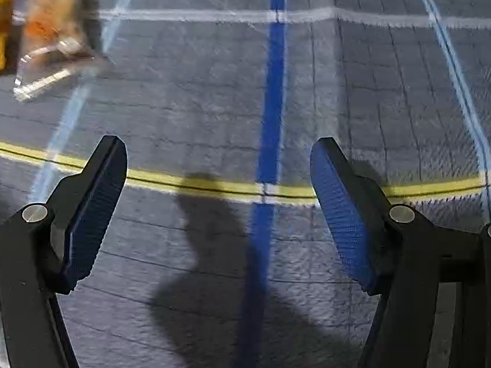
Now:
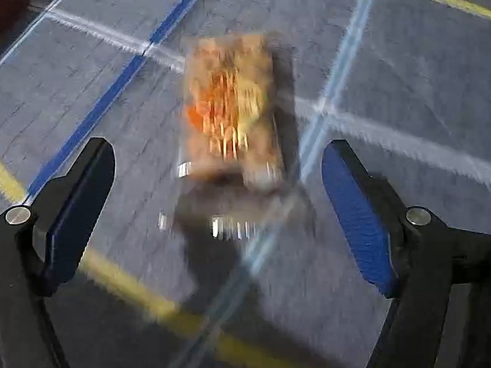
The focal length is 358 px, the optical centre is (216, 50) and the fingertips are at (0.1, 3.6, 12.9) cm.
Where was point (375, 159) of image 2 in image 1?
[153, 27]
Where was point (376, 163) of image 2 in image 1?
[153, 29]
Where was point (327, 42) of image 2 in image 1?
out of view
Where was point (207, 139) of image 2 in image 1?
[39, 39]
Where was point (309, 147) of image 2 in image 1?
[107, 33]
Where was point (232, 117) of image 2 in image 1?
[51, 21]
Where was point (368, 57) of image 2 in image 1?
out of view
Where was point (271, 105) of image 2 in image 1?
[79, 14]
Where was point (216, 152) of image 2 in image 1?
[44, 42]
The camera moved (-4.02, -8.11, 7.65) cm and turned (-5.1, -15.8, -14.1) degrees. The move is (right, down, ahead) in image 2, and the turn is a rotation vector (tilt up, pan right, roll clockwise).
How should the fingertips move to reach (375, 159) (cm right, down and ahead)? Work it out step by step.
In image 1: (153, 27)
Lens distortion: too large to triangulate
Depth by eye ≈ 13.9 cm
Right of the camera ≈ 6.9 cm
Down from the camera ≈ 4.7 cm
Offset = (right, down, depth) − fingertips = (6.9, 4.7, 13.9) − (0.1, 3.6, 12.9) = (6.8, 1.1, 1.0) cm
Would the fingertips close on that exact spot? no
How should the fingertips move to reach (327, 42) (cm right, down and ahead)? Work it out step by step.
In image 1: out of view, so can't triangulate
Depth by eye ≈ 18.6 cm
Right of the camera ≈ 6.0 cm
Down from the camera ≈ -0.4 cm
Offset = (right, down, depth) − fingertips = (6.0, -0.4, 18.6) − (0.1, 3.6, 12.9) = (5.9, -4.0, 5.7) cm
Would the fingertips close on that exact spot? no
